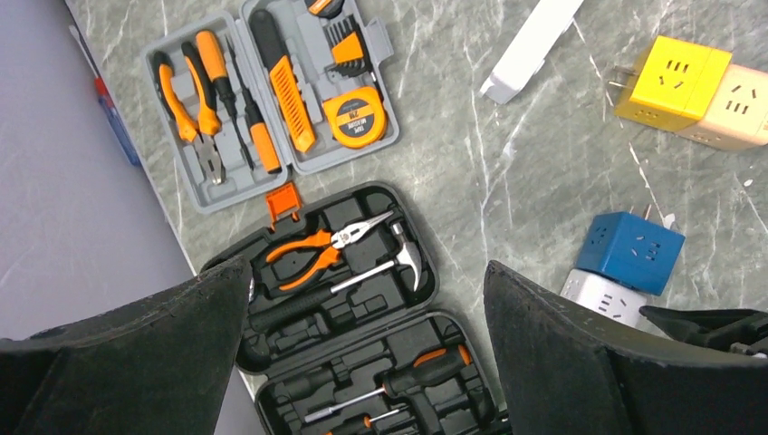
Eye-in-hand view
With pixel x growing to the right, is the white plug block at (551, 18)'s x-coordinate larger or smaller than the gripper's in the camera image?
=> larger
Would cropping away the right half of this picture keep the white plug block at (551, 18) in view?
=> no
